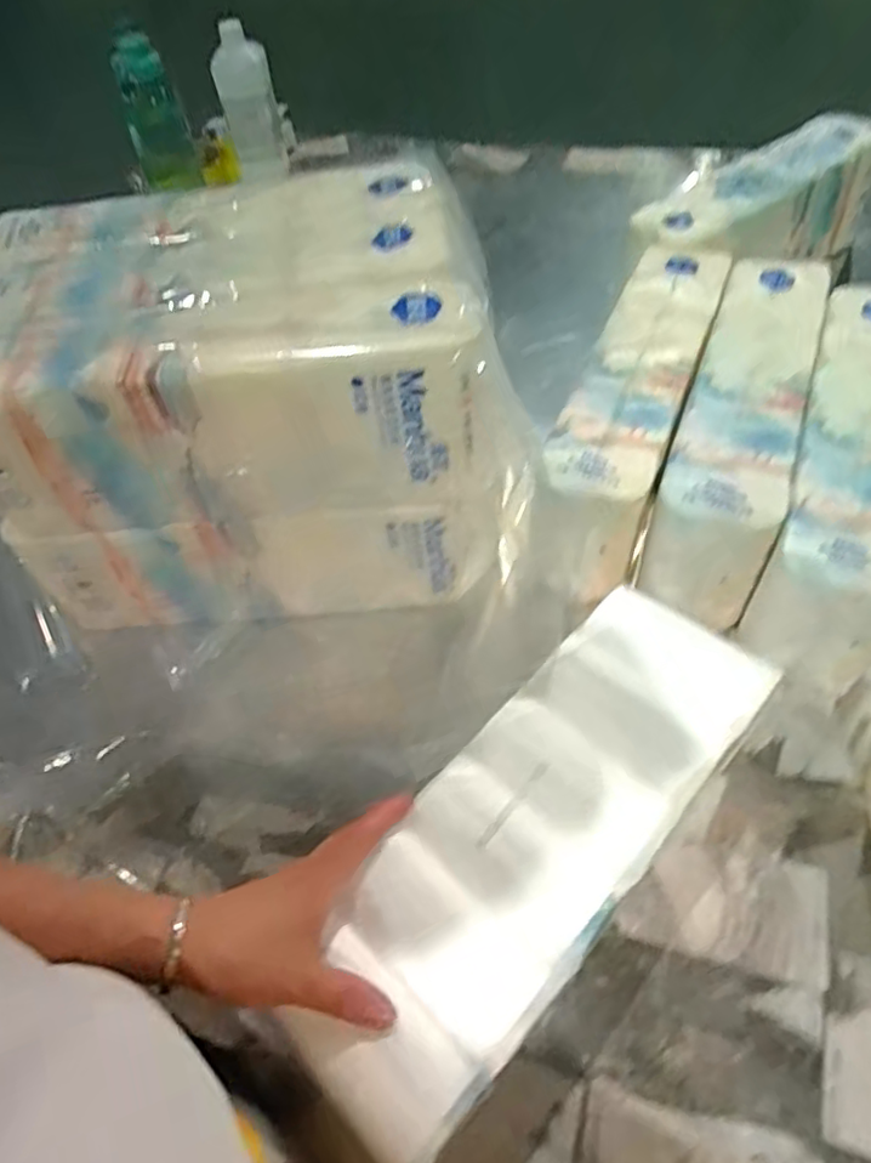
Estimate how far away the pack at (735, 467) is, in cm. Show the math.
Edges: (796, 261), (686, 615)
Real size ≈ 34.8 cm
Size in the image = √((796 - 686)² + (615 - 261)²) = 371 px
Focal length ≈ 720 px
Depth = focal length × real size / size in the image = 720 × 34.8 / 371 = 67.5 cm
